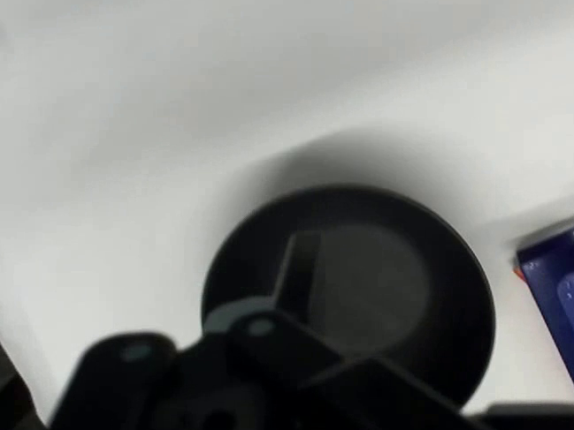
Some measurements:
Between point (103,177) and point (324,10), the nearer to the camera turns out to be point (324,10).
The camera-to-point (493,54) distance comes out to 15 inches.
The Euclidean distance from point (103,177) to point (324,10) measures 8 inches.
